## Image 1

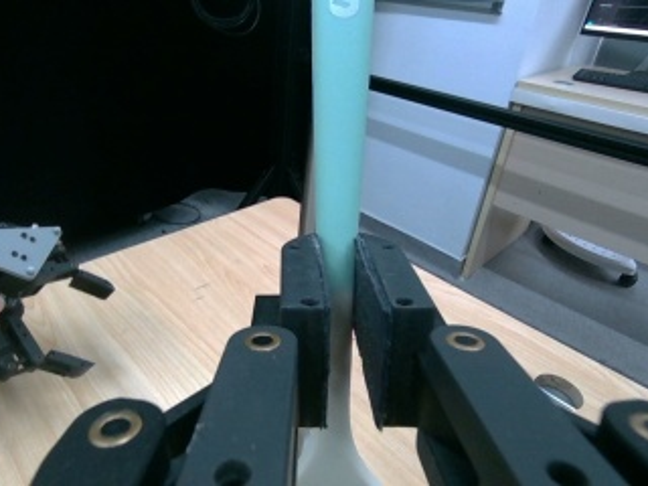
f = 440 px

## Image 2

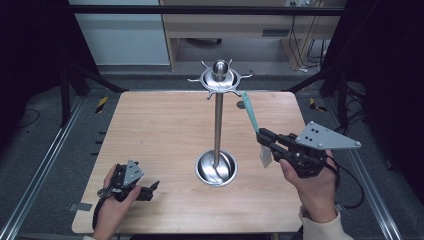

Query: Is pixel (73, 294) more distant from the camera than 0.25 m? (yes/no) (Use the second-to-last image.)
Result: yes
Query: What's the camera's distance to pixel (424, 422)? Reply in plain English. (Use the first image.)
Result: 0.078 m or so.
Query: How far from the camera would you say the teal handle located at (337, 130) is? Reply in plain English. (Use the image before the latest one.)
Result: 0.085 m.
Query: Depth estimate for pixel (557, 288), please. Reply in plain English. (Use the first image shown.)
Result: Somewhere near 1.761 m.
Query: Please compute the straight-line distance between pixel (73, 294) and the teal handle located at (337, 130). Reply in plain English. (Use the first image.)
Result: ~0.576 m
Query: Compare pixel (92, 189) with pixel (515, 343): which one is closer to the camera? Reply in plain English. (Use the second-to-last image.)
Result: Pixel (515, 343) is closer to the camera.
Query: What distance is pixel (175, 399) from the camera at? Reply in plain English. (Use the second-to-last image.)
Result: 0.434 m, roughly.
